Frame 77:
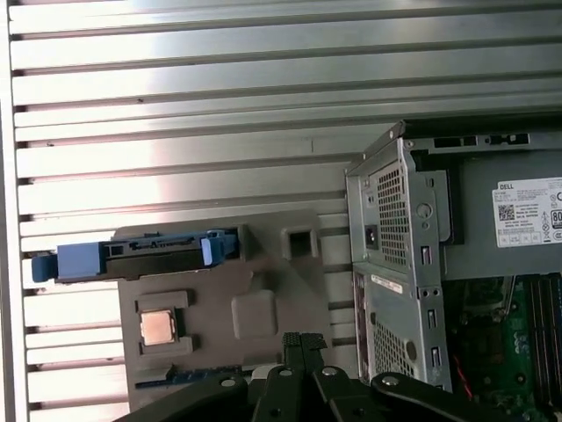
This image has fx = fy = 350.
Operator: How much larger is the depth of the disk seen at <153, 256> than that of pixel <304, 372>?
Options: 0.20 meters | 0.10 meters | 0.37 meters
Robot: 0.10 meters
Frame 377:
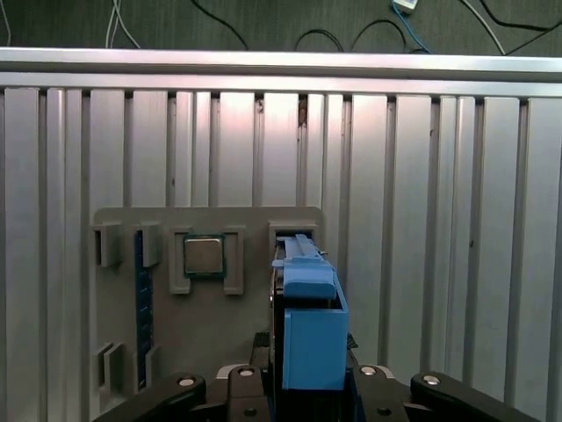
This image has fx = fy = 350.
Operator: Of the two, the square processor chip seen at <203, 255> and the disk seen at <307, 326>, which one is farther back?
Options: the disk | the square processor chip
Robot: the square processor chip
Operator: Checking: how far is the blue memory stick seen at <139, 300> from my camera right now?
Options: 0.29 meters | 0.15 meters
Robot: 0.29 meters
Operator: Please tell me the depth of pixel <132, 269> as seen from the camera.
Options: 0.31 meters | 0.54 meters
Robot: 0.31 meters
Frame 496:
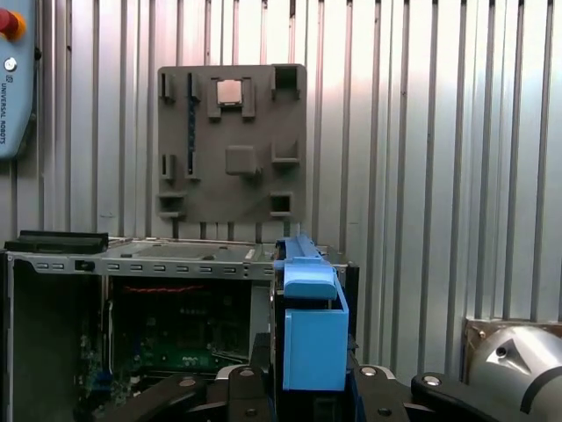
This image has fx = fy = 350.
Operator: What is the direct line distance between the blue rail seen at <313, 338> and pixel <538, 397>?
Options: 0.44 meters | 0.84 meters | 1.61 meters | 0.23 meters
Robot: 0.44 meters
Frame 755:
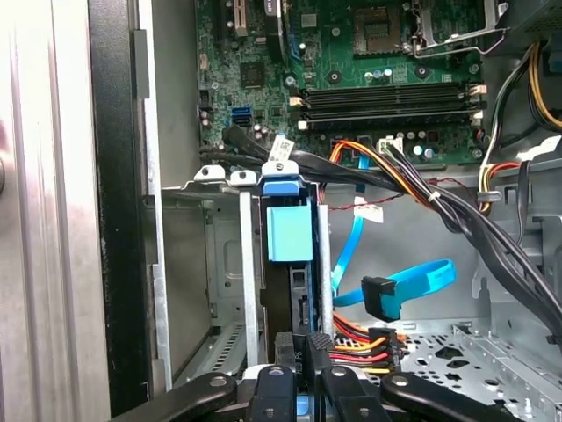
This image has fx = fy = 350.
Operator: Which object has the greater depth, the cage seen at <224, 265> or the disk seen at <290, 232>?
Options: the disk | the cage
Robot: the cage
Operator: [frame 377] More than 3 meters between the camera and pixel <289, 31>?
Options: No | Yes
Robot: No
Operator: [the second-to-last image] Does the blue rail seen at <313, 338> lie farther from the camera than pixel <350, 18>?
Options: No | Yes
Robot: No
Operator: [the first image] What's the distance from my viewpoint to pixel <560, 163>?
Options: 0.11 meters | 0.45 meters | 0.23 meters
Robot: 0.23 meters
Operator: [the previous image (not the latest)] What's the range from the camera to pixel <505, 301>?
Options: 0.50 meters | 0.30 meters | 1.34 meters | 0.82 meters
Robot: 0.50 meters
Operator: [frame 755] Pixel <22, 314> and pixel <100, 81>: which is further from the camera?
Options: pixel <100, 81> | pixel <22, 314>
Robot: pixel <22, 314>
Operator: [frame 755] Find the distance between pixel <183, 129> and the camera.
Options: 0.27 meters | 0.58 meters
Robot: 0.27 meters
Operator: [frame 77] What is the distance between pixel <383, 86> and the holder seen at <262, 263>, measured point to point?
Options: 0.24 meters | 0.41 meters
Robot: 0.24 meters
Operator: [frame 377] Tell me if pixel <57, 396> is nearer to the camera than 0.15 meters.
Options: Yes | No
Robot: No
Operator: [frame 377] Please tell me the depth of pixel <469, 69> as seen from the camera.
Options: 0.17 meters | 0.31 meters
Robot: 0.31 meters
